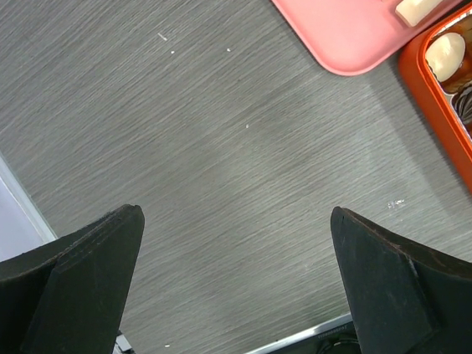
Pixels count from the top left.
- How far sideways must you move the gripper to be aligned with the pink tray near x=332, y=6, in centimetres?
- right: 8.1 centimetres
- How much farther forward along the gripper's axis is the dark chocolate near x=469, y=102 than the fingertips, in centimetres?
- 12.4 centimetres
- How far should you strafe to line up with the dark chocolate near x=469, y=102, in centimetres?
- right: 18.4 centimetres
